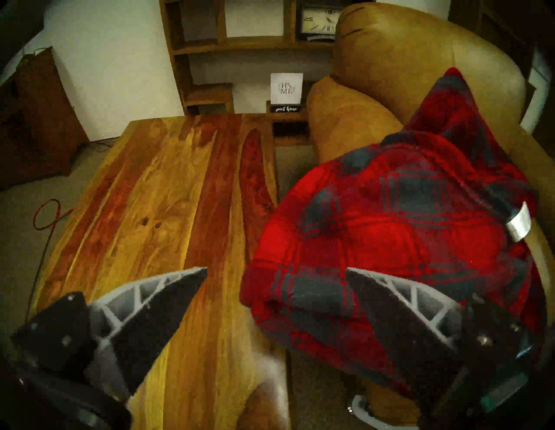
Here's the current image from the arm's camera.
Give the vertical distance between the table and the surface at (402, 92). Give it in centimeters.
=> 23.6
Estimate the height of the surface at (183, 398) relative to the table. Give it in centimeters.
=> 0.0
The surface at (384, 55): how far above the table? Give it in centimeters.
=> 31.5
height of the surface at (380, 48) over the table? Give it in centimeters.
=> 32.8
